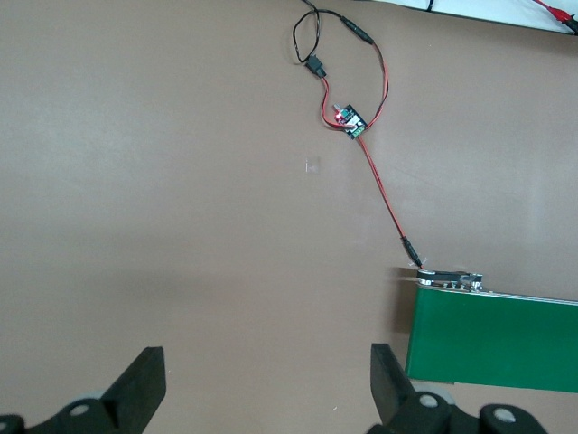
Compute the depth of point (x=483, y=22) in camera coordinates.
594 mm

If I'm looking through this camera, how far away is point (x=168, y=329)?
606 mm

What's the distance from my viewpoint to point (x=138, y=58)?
570 mm

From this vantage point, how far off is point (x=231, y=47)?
576 mm

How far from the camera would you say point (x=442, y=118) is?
604 mm

